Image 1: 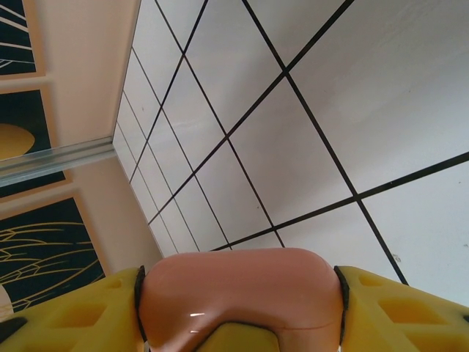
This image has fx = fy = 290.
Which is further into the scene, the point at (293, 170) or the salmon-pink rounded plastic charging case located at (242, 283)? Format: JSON {"answer": "point at (293, 170)"}
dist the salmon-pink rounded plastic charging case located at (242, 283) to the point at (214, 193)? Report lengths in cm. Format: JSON {"answer_cm": 27.0}
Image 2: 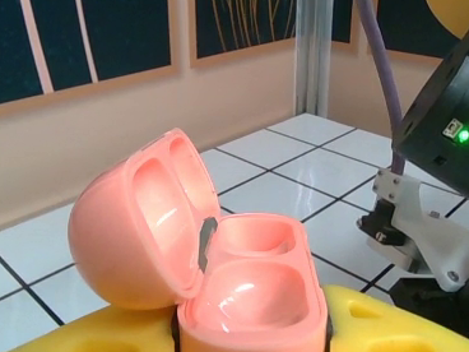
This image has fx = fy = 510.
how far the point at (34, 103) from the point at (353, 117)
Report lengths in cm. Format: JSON {"answer_cm": 49.0}
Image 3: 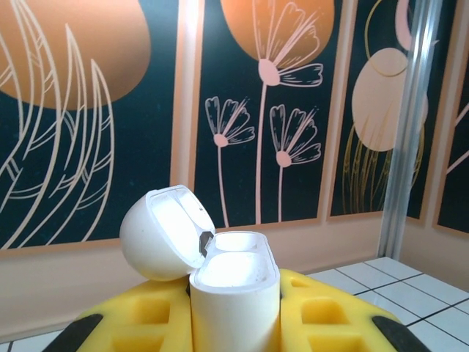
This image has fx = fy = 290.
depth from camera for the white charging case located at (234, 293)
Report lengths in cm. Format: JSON {"answer_cm": 6.0}
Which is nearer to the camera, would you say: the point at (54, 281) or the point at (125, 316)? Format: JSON {"answer": "point at (125, 316)"}
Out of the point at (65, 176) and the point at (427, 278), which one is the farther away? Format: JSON {"answer": "point at (427, 278)"}
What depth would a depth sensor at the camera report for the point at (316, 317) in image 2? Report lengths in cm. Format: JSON {"answer_cm": 7.2}
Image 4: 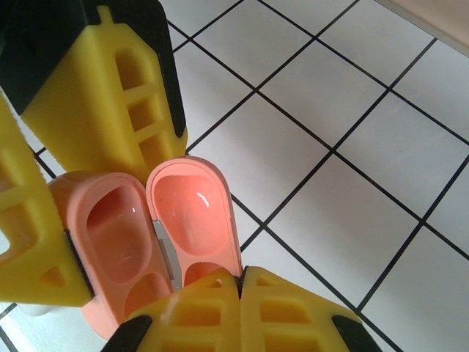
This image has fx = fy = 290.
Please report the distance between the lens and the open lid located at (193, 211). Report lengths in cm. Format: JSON {"answer_cm": 8.4}
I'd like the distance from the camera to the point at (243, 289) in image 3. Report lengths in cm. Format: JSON {"answer_cm": 6.1}
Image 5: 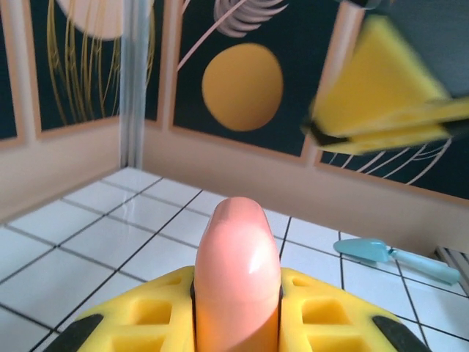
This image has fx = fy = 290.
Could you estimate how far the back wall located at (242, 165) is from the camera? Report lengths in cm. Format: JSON {"answer_cm": 66.8}
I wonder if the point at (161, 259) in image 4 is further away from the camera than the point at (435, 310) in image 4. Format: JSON {"answer": false}
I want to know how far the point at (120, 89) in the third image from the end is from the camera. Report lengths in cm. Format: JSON {"answer_cm": 42.9}
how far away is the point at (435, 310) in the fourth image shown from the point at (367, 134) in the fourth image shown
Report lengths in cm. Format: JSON {"answer_cm": 16.1}
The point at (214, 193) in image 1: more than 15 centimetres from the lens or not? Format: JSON {"answer": true}
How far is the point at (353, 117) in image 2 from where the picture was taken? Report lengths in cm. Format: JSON {"answer_cm": 80.5}
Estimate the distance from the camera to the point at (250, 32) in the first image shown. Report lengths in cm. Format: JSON {"answer_cm": 21.9}
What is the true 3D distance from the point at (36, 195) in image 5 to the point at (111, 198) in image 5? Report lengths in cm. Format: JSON {"answer_cm": 12.6}
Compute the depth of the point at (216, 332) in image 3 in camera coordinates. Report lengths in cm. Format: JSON {"answer_cm": 6.2}
